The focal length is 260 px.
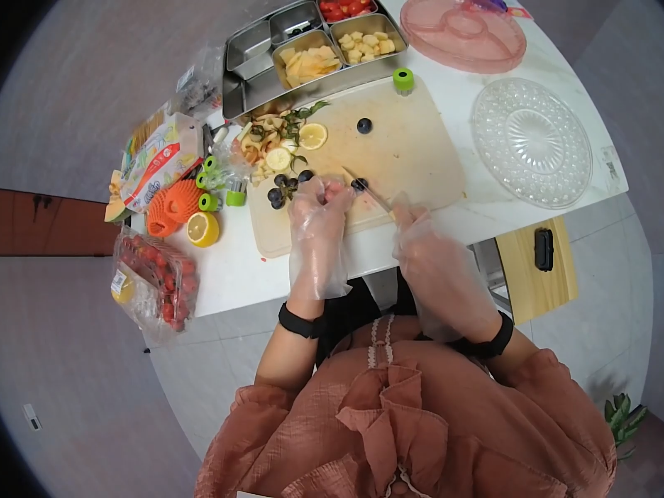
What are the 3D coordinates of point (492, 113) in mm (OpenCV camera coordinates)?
(244, -215, 299)

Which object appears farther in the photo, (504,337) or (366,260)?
(366,260)

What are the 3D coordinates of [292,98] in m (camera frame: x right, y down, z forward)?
(-0.073, -0.258, 0.382)

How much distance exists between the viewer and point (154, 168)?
1.277 ft

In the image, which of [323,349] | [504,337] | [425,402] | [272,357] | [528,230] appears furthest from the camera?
[528,230]

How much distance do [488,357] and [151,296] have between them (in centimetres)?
52.8

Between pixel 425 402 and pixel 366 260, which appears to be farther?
pixel 366 260

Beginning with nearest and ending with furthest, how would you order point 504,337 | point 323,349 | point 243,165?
point 504,337 → point 243,165 → point 323,349

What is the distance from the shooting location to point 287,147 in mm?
387

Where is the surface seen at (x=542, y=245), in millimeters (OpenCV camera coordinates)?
(554, -13, 508)

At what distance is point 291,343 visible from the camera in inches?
12.59

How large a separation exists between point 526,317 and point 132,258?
924mm

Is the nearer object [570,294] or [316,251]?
[316,251]

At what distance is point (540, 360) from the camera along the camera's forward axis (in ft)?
0.708

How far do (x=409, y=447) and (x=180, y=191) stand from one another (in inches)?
18.45

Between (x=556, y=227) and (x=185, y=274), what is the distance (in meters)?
0.900

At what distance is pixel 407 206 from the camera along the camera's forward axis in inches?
12.18

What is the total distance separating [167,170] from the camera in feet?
1.302

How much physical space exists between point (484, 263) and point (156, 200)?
41.60 inches

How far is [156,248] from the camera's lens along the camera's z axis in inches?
15.72

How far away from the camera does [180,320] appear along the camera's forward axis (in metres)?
0.419

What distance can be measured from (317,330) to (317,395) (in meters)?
0.113

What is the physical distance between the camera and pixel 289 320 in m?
0.326
